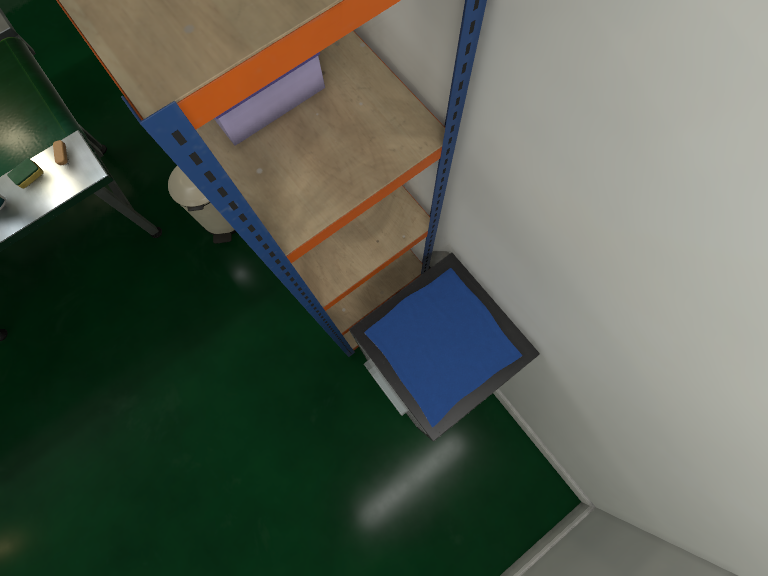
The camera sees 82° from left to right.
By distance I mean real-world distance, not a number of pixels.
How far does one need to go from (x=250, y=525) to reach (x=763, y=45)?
2.21 m

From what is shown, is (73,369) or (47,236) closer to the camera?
(73,369)

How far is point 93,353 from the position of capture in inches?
85.71

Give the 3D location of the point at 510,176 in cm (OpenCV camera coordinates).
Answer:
(23.4, -20.6, 81.4)

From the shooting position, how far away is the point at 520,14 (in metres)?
0.56

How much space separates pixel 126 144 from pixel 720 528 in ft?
9.87

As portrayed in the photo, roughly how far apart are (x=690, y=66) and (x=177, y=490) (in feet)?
7.53

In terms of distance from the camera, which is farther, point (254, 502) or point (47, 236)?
point (47, 236)

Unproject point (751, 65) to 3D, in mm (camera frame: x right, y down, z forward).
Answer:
(320, -194, 383)

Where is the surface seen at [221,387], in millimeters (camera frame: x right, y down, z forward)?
(-781, 478, 2114)

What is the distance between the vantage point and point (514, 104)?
0.68 m

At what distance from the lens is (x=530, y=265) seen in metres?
0.97

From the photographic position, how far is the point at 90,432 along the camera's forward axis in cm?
207.5

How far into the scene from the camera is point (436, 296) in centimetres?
129.4

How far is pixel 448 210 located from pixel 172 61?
83.3cm

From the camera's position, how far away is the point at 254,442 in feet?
6.70

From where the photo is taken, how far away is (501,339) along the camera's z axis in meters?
1.25

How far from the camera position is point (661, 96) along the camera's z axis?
1.543ft

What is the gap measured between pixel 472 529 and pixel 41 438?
6.679 ft

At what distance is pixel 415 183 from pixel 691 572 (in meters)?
1.29

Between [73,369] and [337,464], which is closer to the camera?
[337,464]

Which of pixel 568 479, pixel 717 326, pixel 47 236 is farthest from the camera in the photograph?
pixel 47 236

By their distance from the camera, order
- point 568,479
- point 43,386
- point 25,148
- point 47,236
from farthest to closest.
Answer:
point 47,236 > point 43,386 > point 568,479 > point 25,148
